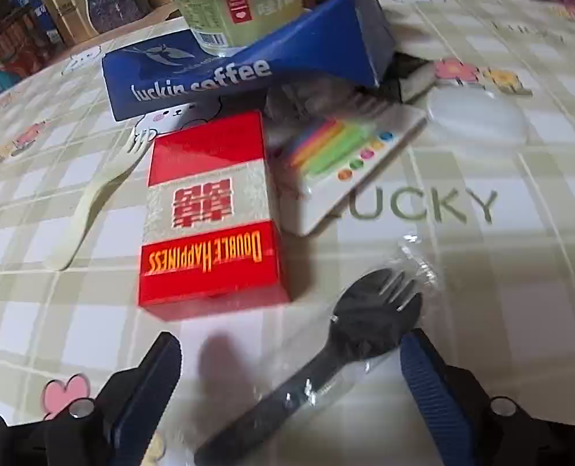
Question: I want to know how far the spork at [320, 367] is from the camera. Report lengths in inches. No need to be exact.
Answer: Maybe 5 in.

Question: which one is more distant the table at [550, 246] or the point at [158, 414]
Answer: The table at [550, 246], it's more distant.

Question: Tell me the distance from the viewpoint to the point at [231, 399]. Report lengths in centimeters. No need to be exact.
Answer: About 12 cm from the camera.

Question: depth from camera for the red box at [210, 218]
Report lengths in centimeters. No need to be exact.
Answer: The red box at [210, 218] sits about 14 cm away.

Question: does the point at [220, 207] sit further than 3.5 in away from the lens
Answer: yep

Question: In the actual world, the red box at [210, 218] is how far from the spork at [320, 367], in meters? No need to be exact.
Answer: It comes to 0.07 m.

